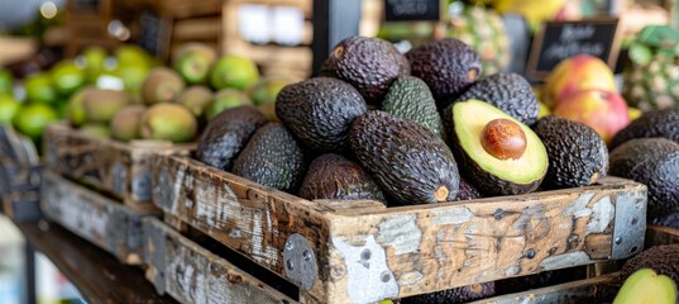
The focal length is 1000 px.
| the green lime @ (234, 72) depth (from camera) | 124.8 cm. |
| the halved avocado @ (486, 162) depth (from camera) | 86.0 cm. |
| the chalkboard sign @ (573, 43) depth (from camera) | 139.1 cm. |
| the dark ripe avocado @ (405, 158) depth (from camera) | 83.4 cm. |
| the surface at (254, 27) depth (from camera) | 187.0 cm. |
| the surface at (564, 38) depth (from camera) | 140.9 cm. |
